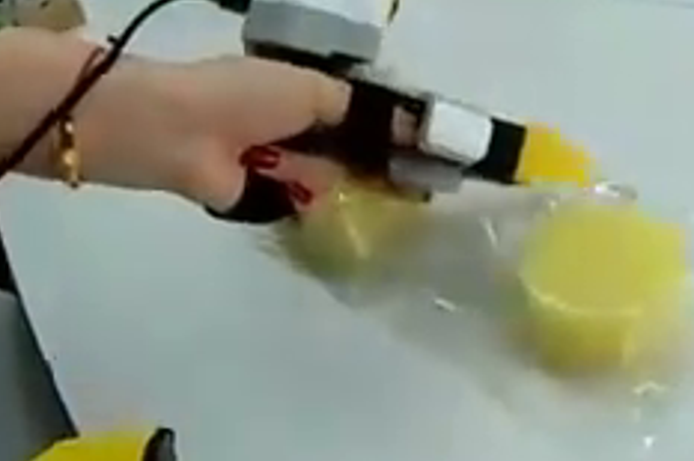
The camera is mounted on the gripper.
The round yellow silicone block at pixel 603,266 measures 7.2 cm across.
